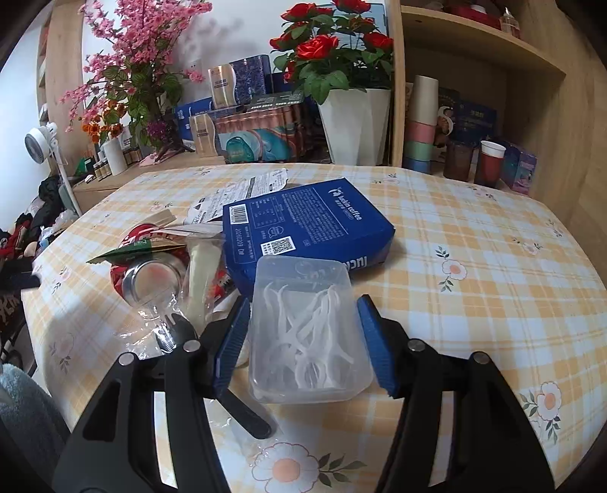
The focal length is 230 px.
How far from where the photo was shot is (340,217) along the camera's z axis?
218 millimetres

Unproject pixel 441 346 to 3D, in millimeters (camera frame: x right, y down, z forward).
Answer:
(106, 80, 145)

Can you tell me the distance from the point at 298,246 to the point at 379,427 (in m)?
0.151

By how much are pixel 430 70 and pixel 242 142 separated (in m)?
0.625

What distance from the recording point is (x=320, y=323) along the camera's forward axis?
0.118m

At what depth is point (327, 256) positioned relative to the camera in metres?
0.186

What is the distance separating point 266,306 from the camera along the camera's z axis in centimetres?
11.8

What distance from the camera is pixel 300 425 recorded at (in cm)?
11.3

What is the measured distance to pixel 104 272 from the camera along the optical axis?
238mm

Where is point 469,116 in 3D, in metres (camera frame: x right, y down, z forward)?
(0.501, -0.384, 0.500)

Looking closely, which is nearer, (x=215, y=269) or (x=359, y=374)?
(x=359, y=374)

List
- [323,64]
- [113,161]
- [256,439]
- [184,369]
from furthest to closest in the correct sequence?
[113,161], [323,64], [256,439], [184,369]

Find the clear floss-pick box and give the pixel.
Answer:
(309,330)

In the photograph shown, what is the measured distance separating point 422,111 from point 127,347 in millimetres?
589

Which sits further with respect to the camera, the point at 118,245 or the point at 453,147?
the point at 453,147

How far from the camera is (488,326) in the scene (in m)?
0.148

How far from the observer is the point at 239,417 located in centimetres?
10.9

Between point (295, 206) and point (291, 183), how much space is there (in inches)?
6.76
